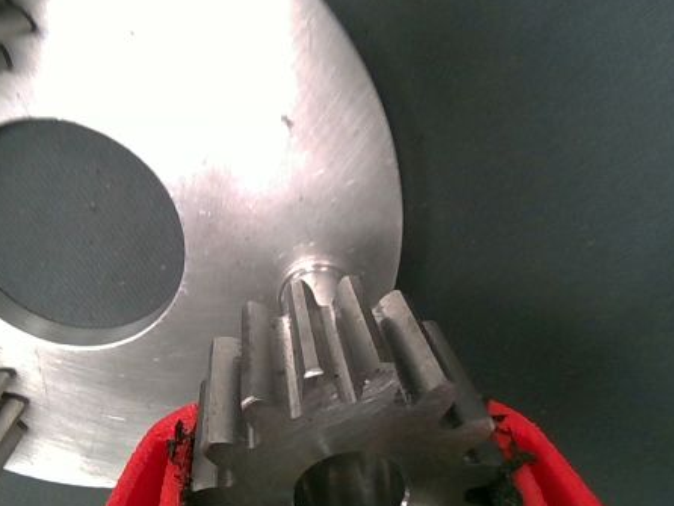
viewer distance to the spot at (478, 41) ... 112 millimeters.
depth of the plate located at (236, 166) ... 112 millimeters.
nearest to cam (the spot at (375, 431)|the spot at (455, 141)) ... The spot at (375, 431).
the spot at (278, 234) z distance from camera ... 119 millimeters.
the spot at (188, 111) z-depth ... 107 millimeters.
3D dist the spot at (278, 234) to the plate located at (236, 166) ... 17 millimeters.
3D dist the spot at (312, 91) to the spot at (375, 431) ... 63 millimeters.
